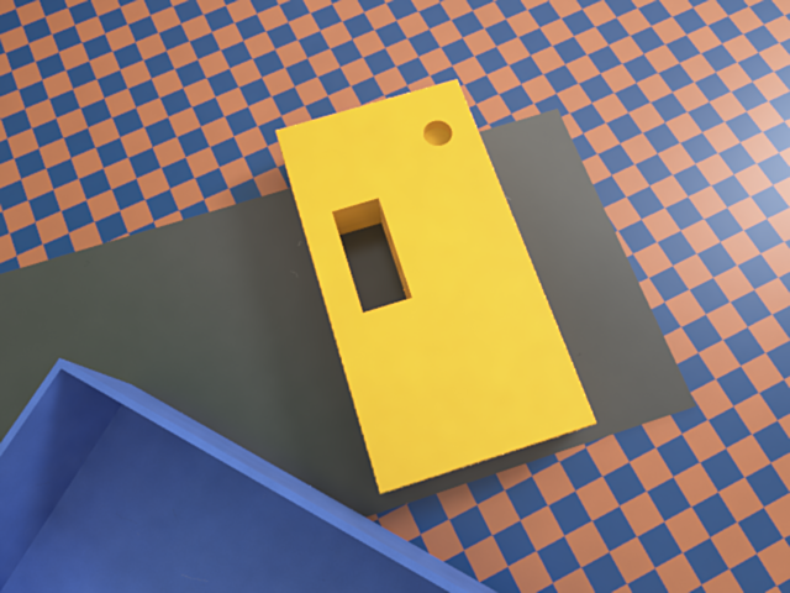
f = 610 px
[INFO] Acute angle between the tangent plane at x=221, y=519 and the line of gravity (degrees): 90°
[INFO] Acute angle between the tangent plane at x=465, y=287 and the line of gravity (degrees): 90°
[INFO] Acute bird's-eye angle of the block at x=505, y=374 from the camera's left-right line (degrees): 73°
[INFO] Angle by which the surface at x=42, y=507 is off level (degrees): 90°
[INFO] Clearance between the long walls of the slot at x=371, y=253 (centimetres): 3 cm
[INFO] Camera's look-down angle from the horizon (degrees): 72°
